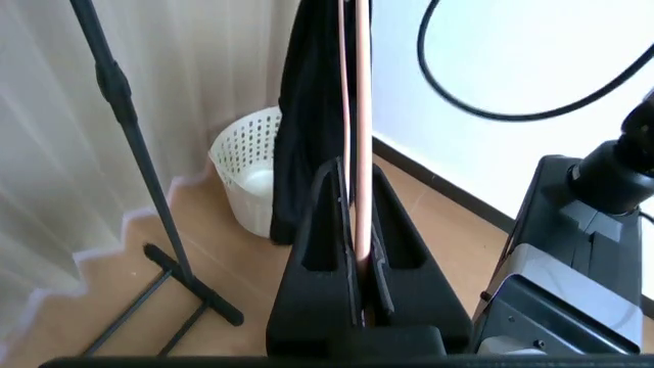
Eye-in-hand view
**Question:** Which sits in front relative to the camera, the spot at pixel (46,57) or the spot at pixel (141,45)?
**Answer:** The spot at pixel (46,57).

**Question:** Which is farther away in this picture, the spot at pixel (59,218) or the spot at pixel (254,60)?
**Answer:** The spot at pixel (254,60).

**Question:** Tell me the distance between the spot at pixel (513,260) and the spot at pixel (254,60).
**Answer:** Approximately 98.7 cm.

**Question:** Report the depth value at the spot at pixel (221,322).
**Answer:** Approximately 104.8 cm.

